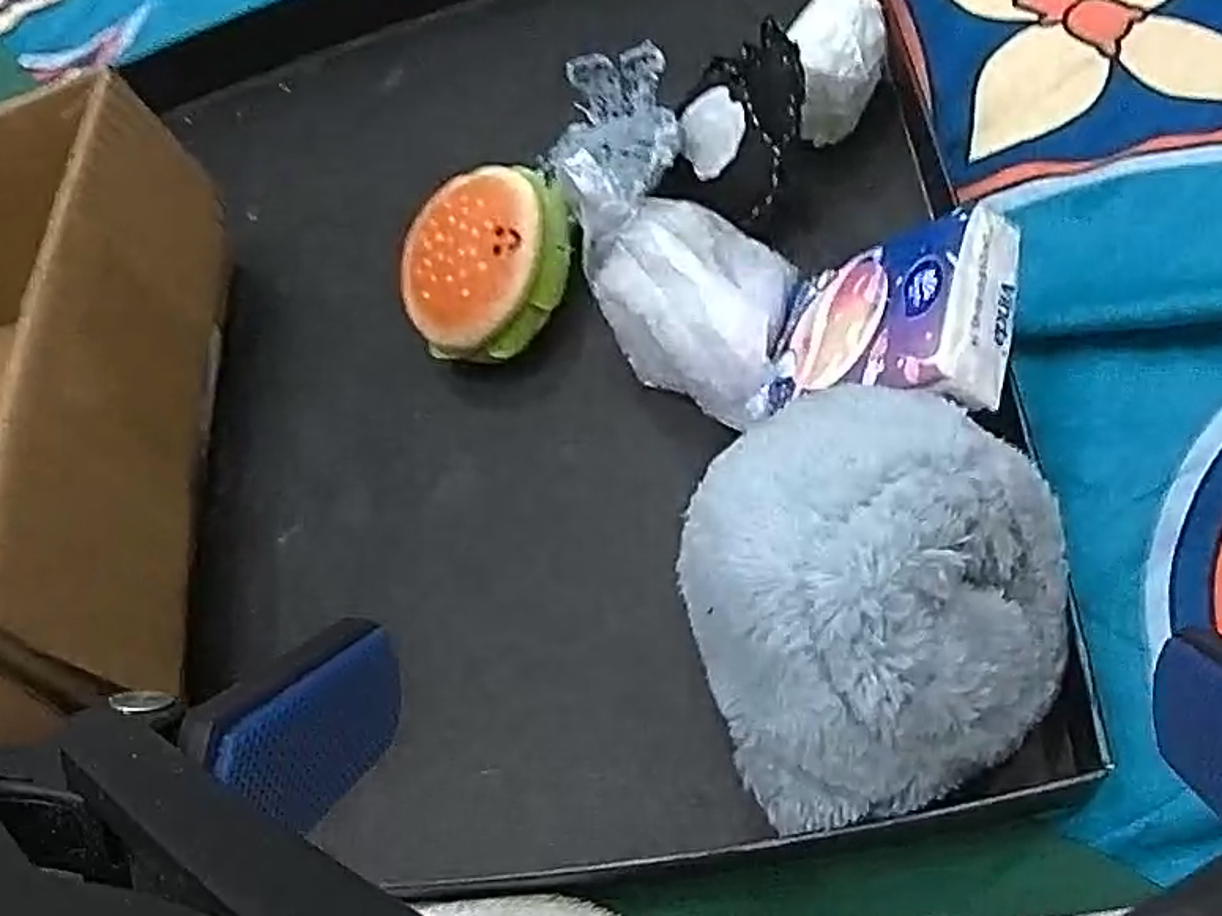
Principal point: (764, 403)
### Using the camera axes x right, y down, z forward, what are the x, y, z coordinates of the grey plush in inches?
(0.7, 1.5, 8.6)

